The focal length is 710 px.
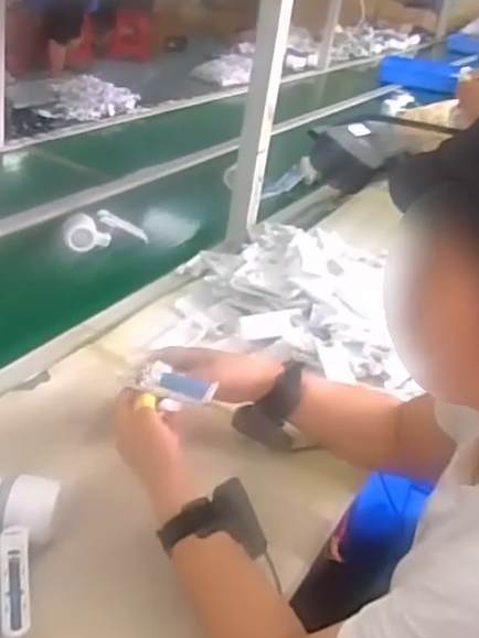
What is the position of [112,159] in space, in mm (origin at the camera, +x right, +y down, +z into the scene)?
(-346, -433, 1880)

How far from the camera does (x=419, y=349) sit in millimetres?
550

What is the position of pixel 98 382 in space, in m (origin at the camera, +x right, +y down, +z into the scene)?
(-0.177, 0.080, 0.896)

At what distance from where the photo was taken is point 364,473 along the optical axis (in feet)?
2.705

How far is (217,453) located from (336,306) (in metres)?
0.324

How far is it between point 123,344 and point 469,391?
547mm

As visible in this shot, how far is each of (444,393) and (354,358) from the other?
425 millimetres

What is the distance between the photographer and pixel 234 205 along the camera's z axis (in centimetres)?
127.1

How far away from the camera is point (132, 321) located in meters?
1.007

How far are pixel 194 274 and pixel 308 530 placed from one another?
1.658 ft

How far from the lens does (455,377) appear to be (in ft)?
1.736

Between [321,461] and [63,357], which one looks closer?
[321,461]

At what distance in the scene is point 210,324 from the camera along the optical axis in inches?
40.59

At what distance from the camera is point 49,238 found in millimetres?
1331

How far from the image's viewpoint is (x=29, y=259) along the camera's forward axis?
1.333 metres

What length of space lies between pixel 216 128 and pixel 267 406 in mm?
1503

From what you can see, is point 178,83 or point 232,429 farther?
point 178,83

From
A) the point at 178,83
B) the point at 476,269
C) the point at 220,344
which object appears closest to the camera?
the point at 476,269

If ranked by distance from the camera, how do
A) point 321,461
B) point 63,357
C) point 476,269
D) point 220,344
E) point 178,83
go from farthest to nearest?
1. point 178,83
2. point 220,344
3. point 63,357
4. point 321,461
5. point 476,269

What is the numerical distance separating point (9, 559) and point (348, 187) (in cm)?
41.6

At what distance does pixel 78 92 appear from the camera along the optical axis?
1.927m

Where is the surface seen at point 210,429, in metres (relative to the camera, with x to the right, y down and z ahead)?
(-0.035, 0.126, 0.836)
